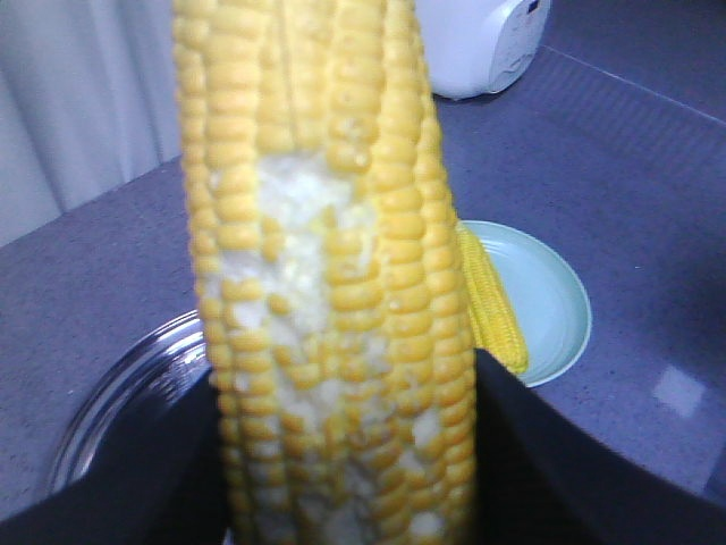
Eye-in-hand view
> What's the distance to pixel (28,350) from the camera position?
19.9 inches
> From where this photo was taken, how far away is pixel (360,93)?
3.3 inches
> What's the depth to pixel (609,38)?
37.1 inches
